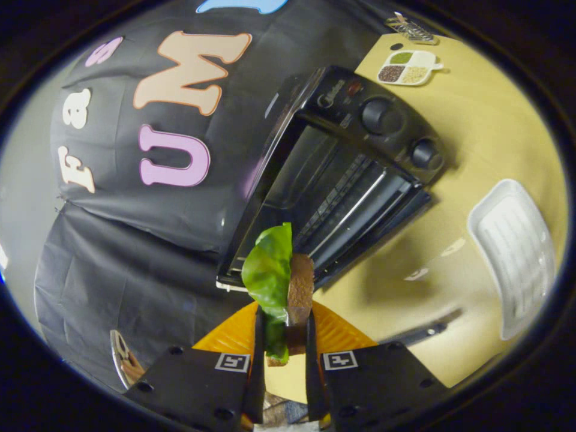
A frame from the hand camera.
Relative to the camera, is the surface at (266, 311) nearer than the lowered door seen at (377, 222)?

Yes.

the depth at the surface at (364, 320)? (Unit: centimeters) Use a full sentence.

The surface at (364, 320) is at a depth of 22.2 cm.

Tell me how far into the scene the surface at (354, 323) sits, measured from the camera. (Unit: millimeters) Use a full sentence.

Along the camera's viewing axis, the surface at (354, 323) is 236 mm out.

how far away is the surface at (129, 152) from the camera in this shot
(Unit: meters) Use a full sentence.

In this image, the depth of the surface at (129, 152) is roughly 0.546 m.

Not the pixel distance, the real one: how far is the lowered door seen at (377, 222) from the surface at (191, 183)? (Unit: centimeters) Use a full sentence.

Between the lowered door seen at (377, 222) and the surface at (191, 183), the distance is 71.5 cm.

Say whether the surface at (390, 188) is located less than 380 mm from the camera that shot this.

Yes.

